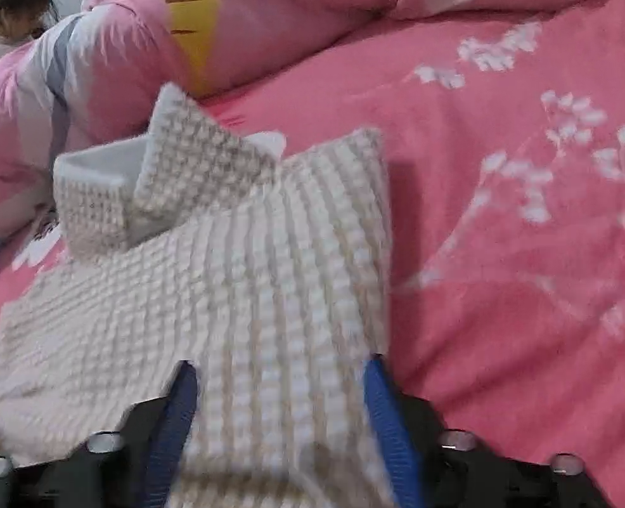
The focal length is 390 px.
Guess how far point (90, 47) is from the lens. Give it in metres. ~0.397 metres
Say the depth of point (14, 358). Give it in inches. ~11.1 inches
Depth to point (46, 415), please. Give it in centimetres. ~21.5 centimetres
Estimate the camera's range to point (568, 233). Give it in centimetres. ~17.1 centimetres
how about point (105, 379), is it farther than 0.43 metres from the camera no
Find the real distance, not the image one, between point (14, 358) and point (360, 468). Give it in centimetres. ~33.3 centimetres
